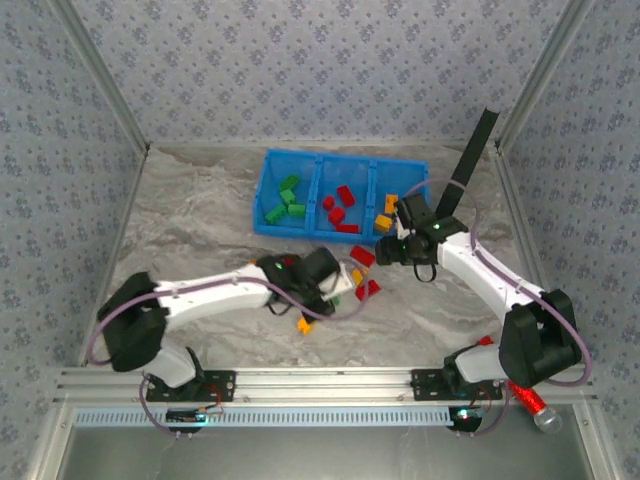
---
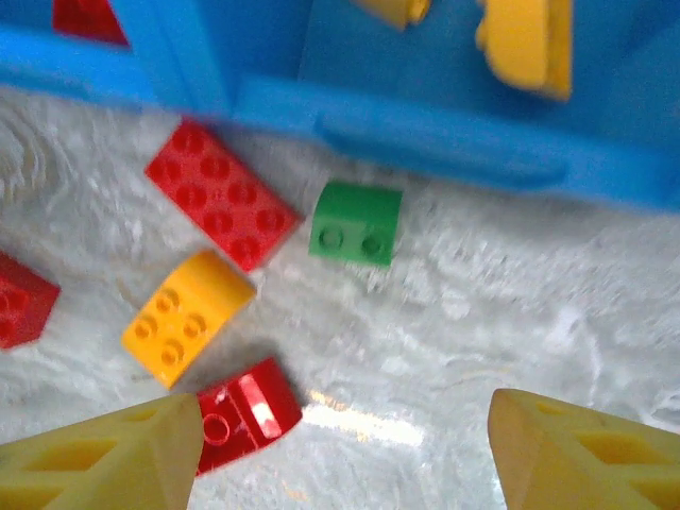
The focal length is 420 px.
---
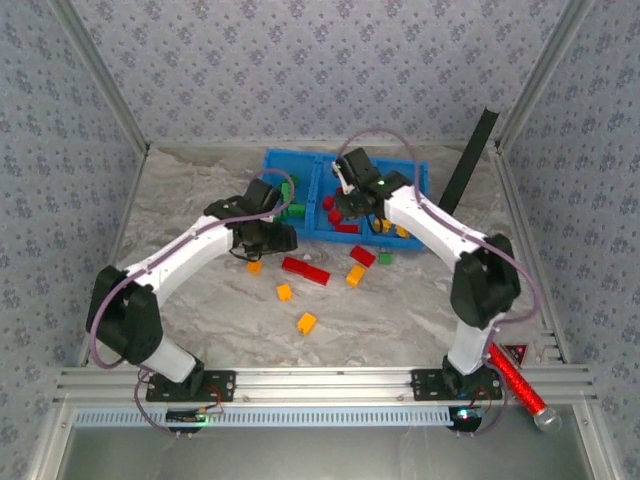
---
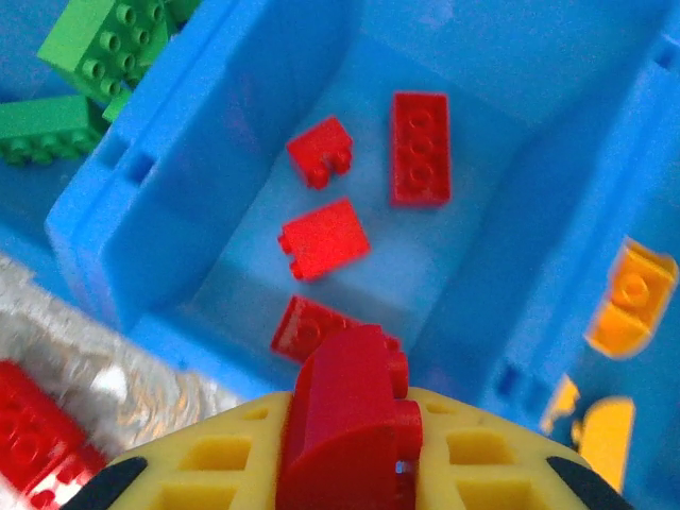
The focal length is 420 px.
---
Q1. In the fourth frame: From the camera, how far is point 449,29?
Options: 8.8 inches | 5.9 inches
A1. 8.8 inches

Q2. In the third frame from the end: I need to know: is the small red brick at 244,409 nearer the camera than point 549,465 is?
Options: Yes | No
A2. No

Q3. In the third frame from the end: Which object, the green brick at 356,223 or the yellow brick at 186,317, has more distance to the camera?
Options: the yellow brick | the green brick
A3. the yellow brick

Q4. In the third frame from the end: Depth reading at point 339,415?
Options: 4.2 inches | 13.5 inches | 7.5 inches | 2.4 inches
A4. 7.5 inches

